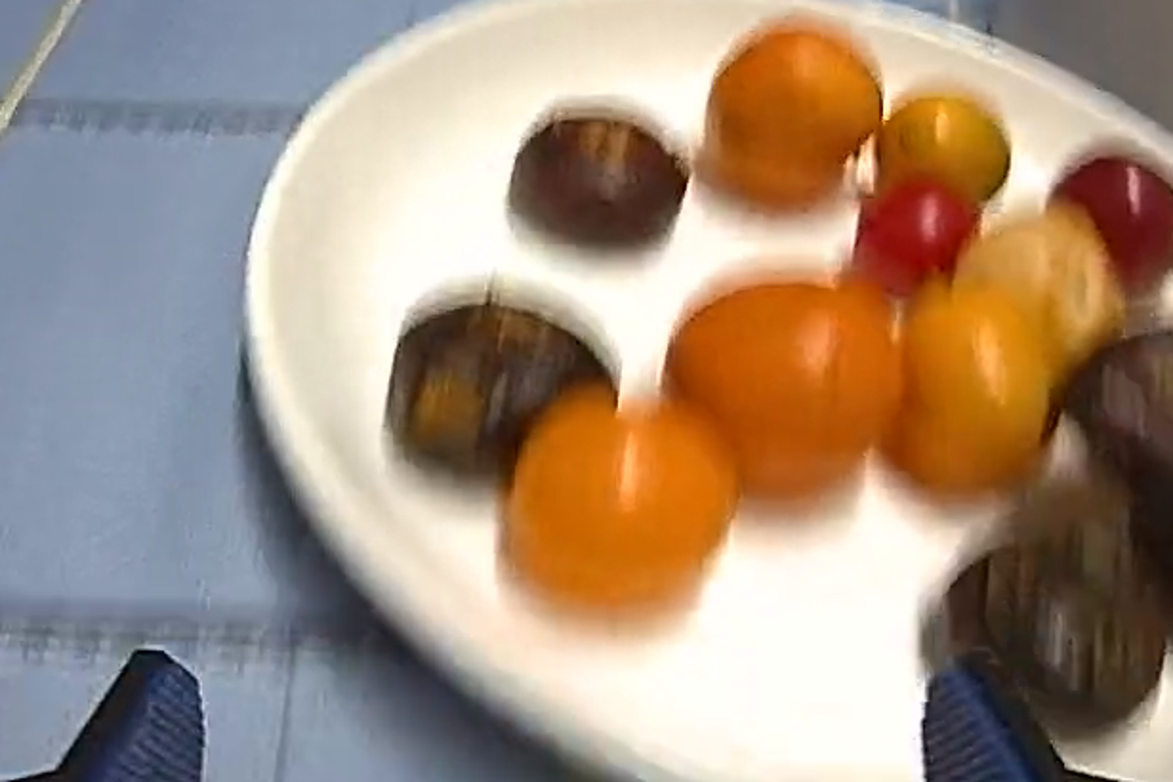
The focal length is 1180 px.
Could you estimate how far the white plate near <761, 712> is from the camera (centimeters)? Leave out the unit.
19.2

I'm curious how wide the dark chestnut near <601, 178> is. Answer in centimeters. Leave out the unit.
4.0

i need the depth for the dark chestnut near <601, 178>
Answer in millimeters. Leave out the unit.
266

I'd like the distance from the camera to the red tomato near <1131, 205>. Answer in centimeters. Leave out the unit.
26.7

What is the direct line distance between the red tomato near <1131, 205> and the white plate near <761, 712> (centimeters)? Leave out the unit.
16.6

